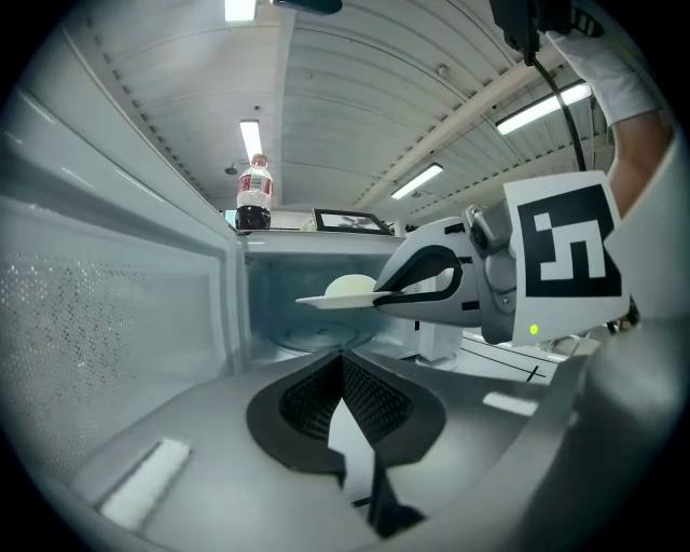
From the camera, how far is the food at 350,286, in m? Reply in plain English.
0.188 meters, roughly.
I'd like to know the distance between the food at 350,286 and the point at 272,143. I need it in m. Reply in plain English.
~2.510 meters
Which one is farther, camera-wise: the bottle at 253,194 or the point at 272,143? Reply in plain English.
It would be the point at 272,143.
